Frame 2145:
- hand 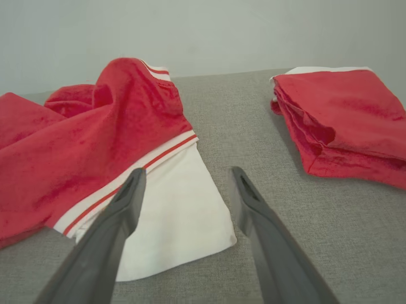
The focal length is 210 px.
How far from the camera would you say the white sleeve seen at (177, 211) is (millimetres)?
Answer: 183 millimeters
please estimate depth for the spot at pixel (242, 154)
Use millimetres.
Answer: 232 millimeters
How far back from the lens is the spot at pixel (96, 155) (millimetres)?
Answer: 188 millimeters
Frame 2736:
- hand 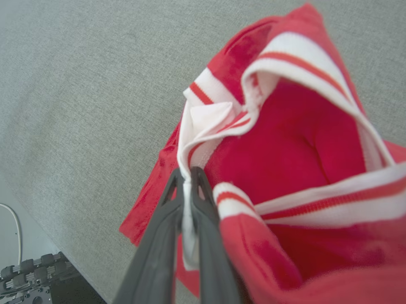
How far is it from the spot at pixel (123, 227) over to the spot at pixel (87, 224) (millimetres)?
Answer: 42 millimeters
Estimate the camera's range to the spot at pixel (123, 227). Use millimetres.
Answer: 166 millimeters
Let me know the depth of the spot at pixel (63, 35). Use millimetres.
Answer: 260 millimeters
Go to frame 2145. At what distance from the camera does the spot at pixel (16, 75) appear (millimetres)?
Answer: 555 millimeters
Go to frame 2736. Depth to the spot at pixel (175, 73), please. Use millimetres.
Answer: 196 millimeters
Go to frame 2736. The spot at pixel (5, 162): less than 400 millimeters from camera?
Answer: yes
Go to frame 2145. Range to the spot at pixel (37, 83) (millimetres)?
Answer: 575 millimeters
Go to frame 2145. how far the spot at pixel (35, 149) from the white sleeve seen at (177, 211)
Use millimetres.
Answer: 136 millimeters
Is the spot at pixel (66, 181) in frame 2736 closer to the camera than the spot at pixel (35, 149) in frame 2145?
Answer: no
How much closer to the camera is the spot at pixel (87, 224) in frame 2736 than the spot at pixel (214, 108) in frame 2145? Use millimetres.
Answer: 124 millimeters
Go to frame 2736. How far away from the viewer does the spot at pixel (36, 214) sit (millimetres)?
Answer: 200 millimeters
